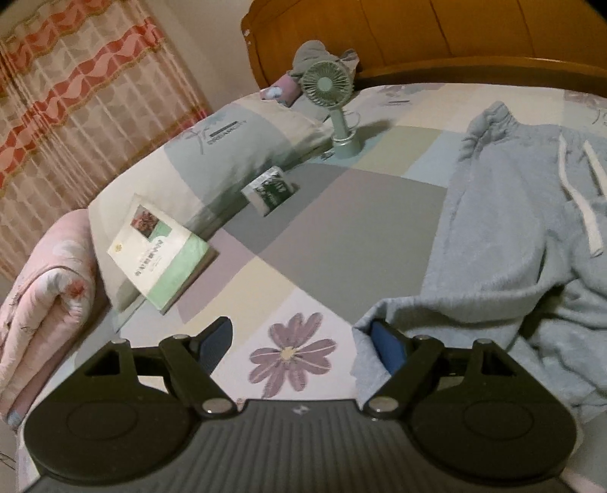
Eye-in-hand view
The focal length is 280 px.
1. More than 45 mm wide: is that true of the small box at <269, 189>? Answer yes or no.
yes
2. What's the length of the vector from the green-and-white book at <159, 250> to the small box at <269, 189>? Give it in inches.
Straight line: 10 in.
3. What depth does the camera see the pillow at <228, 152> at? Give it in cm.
Its depth is about 59 cm.
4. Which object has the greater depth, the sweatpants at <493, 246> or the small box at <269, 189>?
The small box.
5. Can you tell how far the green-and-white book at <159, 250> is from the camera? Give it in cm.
Looks like 53 cm.
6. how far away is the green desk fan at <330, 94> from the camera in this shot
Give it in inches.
Around 19 in.
